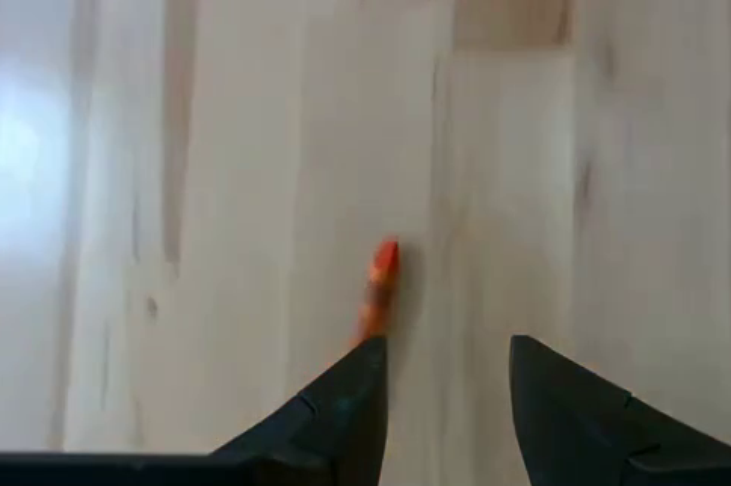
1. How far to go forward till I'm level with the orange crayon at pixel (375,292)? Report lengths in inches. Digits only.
1.8
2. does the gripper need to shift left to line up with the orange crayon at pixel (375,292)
Yes
